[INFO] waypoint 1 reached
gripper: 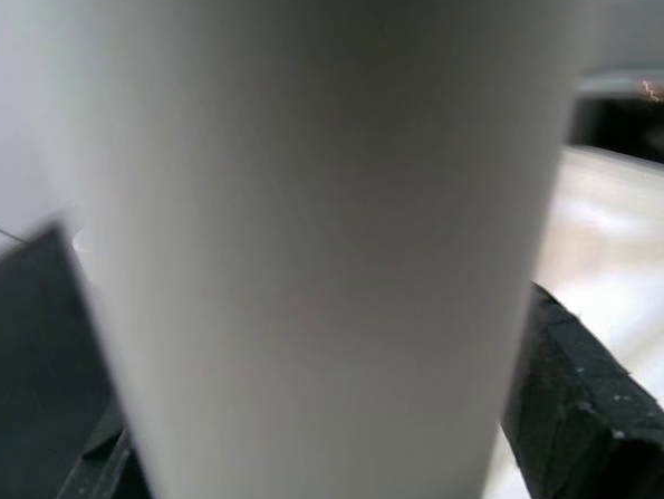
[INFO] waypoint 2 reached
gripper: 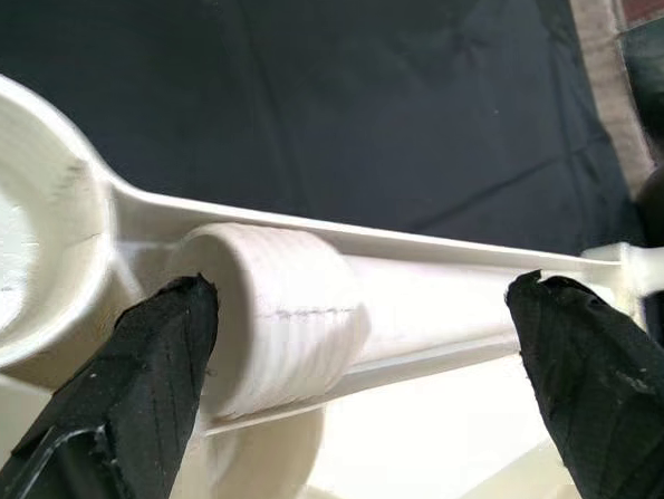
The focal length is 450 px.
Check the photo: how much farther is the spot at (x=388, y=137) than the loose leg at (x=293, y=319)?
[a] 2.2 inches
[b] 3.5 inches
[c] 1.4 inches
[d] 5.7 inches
d
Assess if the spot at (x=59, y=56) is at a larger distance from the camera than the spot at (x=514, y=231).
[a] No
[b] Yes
a
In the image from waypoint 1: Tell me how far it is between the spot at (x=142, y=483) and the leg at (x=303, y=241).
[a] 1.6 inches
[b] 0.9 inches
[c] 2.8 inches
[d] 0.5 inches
a
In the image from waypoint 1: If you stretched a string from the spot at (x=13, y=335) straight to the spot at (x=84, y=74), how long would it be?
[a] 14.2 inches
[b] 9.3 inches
a
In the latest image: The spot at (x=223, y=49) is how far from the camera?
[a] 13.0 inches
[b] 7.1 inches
b
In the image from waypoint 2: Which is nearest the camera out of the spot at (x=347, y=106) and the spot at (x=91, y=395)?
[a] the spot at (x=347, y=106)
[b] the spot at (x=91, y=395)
b
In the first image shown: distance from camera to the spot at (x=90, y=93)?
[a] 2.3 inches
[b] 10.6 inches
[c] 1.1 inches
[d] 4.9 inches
a
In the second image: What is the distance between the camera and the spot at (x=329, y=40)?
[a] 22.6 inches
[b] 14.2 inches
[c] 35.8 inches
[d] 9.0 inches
d
